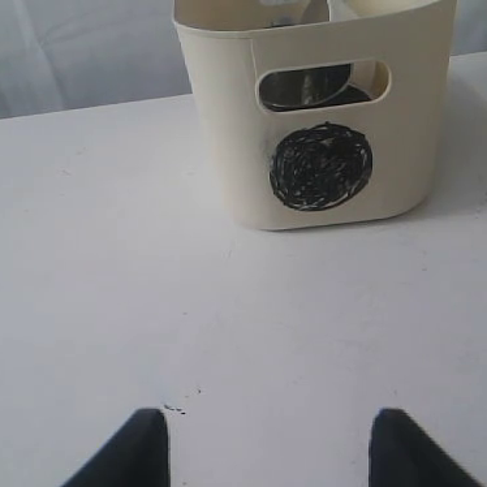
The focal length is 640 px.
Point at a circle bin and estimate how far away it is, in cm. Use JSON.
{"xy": [333, 162], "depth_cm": 38.6}
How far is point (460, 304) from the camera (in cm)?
36.1
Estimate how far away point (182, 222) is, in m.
0.470
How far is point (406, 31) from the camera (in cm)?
33.2
